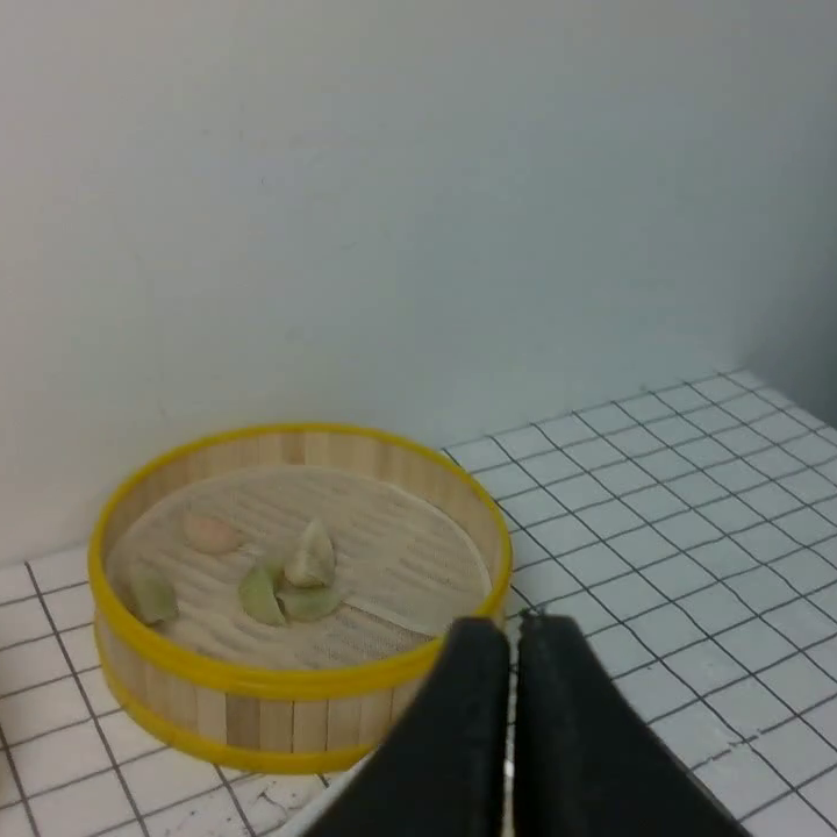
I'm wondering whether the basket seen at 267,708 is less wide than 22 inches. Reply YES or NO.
YES
